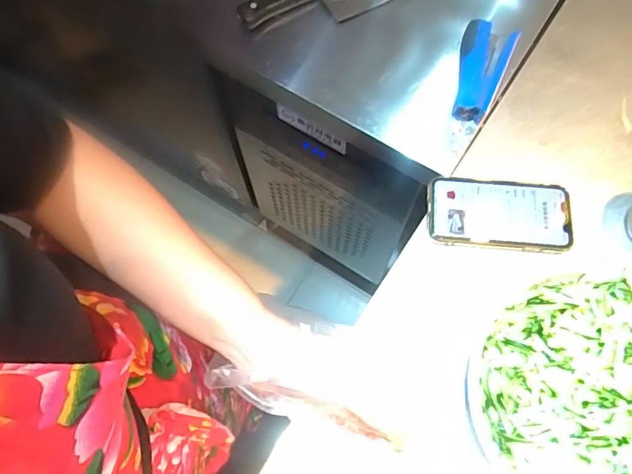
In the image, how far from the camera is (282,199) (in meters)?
1.017

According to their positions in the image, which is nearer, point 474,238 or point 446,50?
point 474,238

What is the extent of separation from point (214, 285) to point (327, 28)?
0.419 meters

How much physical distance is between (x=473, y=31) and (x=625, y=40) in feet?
0.681

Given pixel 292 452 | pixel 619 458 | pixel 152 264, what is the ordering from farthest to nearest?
pixel 292 452, pixel 619 458, pixel 152 264

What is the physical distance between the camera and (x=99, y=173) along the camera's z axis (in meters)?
0.357

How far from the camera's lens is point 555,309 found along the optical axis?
1.474ft

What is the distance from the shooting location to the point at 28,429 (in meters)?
0.182

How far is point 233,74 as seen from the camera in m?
0.635

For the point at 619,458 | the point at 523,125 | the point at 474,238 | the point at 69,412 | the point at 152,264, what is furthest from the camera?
the point at 523,125

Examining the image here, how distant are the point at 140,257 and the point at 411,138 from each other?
34.2 cm

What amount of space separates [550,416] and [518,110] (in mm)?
353

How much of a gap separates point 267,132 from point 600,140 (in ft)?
1.512

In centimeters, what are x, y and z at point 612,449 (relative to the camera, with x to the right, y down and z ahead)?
(24.0, 17.1, 39.9)

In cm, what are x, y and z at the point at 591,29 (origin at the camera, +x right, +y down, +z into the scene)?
(35.3, -26.7, 63.3)

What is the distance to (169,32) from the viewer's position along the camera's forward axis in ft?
2.187

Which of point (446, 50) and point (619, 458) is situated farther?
point (446, 50)

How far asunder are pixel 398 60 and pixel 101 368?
1.672 feet

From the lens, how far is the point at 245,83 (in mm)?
642

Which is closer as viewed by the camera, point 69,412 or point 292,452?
point 69,412

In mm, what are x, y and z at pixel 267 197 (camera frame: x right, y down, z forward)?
(-106, -86, 1082)

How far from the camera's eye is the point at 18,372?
0.181 m

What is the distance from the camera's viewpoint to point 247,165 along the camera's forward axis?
3.230 ft
